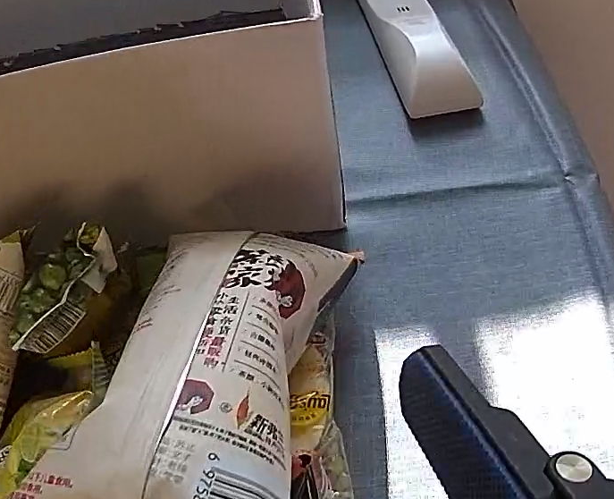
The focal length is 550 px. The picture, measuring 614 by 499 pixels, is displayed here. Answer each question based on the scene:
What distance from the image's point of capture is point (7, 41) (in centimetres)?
36.7

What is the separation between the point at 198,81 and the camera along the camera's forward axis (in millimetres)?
185

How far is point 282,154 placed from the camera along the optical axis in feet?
0.72

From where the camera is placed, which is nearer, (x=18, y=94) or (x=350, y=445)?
(x=18, y=94)

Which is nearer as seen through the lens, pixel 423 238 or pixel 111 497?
pixel 111 497

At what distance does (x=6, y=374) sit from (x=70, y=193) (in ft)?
0.29

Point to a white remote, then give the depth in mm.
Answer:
(415, 46), 300 mm

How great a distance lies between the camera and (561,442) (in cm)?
20.3

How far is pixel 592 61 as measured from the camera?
0.51m

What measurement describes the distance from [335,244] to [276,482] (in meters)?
0.16

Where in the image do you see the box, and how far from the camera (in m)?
(88, 131), 0.202 m

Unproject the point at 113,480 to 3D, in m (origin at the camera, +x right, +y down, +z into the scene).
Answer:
(-0.038, 0.049, 0.103)

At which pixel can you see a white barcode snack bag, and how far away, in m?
(214, 435), 0.114 m

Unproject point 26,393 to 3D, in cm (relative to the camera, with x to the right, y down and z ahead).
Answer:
(-11.6, 6.5, 20.8)

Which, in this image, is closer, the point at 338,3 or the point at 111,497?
the point at 111,497

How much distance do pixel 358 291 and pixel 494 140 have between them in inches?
4.61

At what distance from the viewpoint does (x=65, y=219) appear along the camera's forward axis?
0.832 ft

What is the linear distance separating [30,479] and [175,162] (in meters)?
0.15

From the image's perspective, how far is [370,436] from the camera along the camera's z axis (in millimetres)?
214

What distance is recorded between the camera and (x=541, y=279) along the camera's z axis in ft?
0.80
